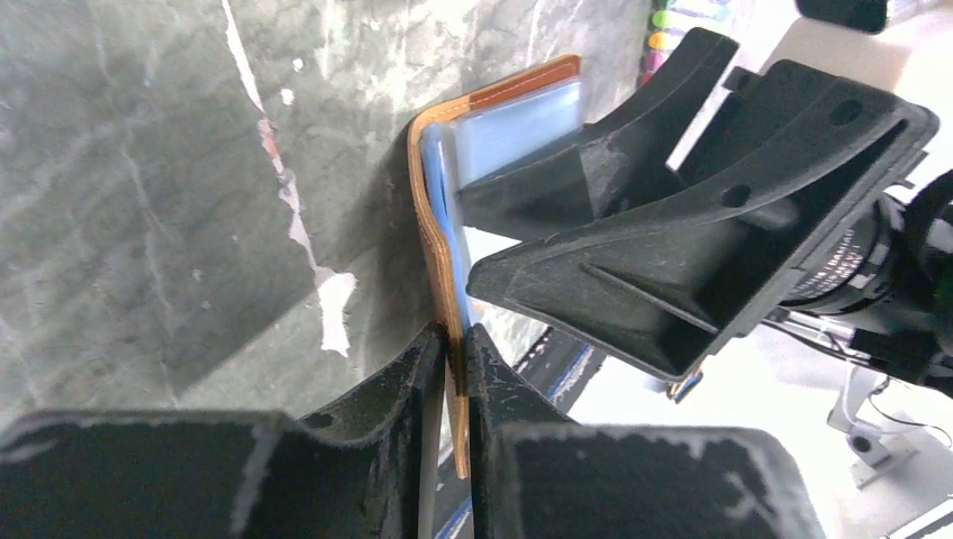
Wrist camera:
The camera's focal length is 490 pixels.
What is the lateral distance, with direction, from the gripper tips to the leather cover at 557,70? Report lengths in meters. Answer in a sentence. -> The lateral move that lines the hand up with the leather cover at 557,70 is 0.042 m to the right.
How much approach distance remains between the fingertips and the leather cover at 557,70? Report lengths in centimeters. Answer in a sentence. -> Projected onto the approach axis, the distance from the fingertips to the leather cover at 557,70 comes to 12.7 cm.
